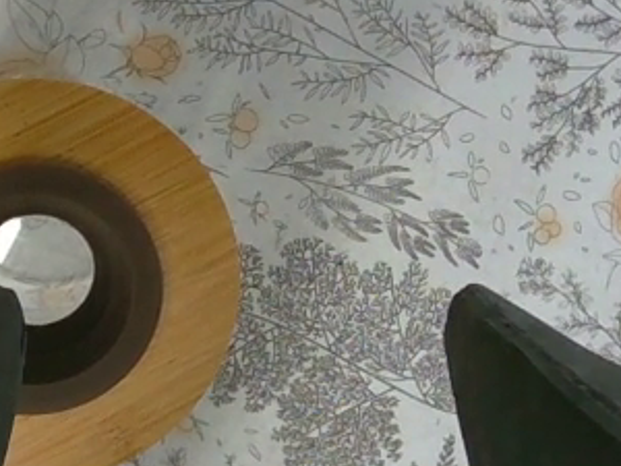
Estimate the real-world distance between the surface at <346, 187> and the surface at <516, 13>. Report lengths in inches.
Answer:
4.1
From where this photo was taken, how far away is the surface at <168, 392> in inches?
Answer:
8.8
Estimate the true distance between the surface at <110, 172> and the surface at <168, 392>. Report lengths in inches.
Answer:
2.3
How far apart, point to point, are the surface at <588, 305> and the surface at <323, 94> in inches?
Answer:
6.3
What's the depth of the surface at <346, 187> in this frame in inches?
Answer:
15.0
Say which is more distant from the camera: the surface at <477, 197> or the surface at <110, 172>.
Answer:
surface at <477, 197>
